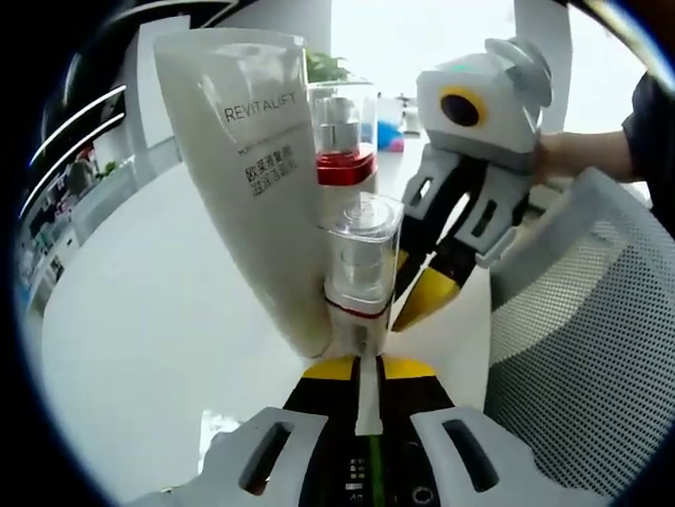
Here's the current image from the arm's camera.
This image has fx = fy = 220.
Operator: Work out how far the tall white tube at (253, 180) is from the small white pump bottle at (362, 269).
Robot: roughly 4.5 centimetres
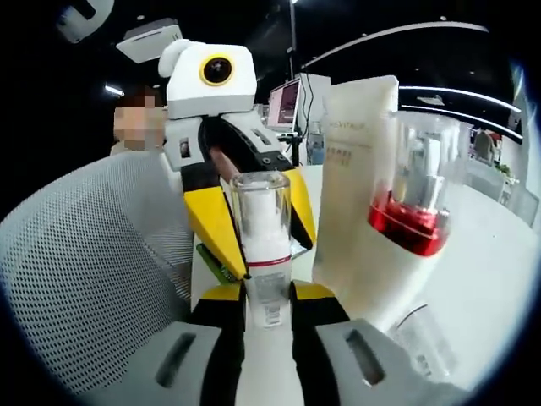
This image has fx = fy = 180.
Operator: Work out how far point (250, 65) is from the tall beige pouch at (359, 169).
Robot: roughly 11.8 centimetres
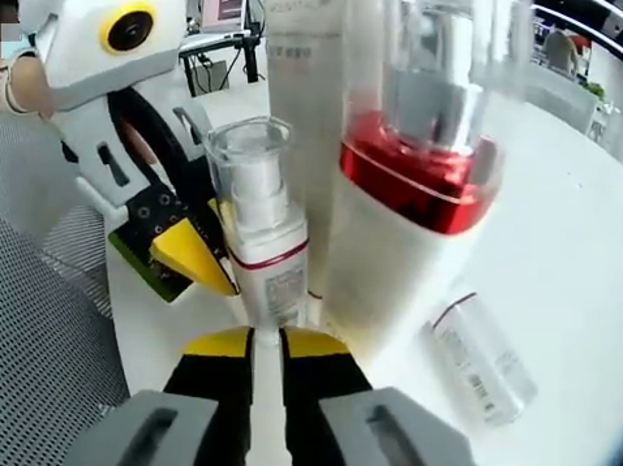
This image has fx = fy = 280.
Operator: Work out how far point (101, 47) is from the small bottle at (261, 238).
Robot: roughly 10.5 centimetres
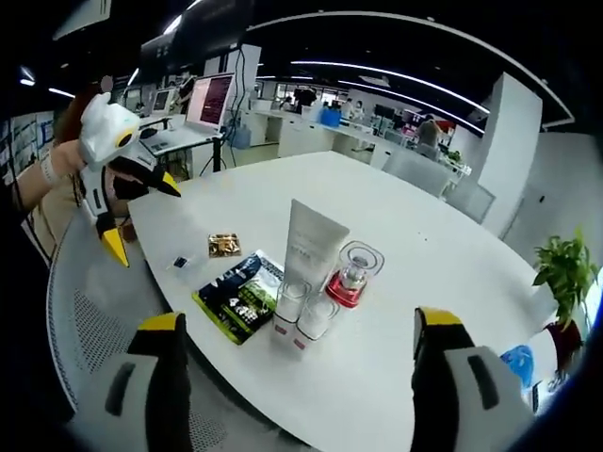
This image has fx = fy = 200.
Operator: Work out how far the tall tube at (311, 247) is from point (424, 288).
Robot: roughly 33.7 centimetres
